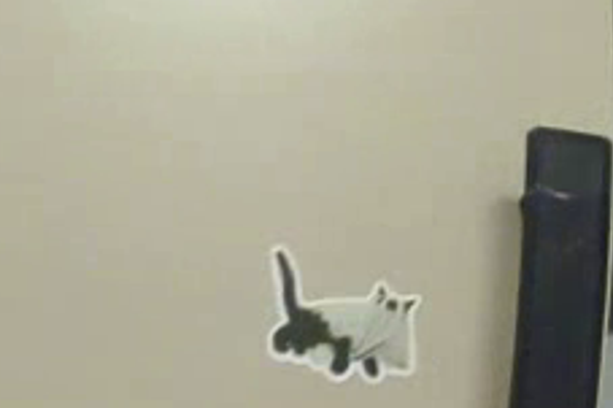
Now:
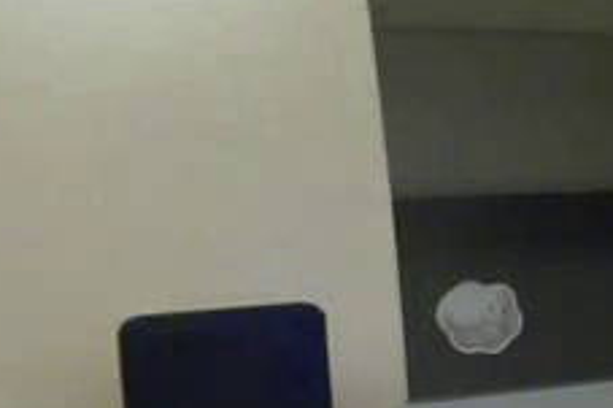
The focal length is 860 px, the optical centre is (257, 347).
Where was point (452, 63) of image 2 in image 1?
hidden
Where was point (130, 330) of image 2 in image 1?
[530, 141]
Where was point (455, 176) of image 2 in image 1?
hidden
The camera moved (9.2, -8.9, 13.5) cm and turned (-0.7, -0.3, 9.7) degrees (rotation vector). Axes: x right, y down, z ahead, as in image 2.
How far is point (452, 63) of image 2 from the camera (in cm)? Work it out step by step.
Same point in image 1: hidden, so can't triangulate
Depth ≈ 48.5 cm
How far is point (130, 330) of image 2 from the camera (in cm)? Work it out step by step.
Same point in image 1: (530, 141)
Lens distortion: too large to triangulate
Depth ≈ 12.0 cm
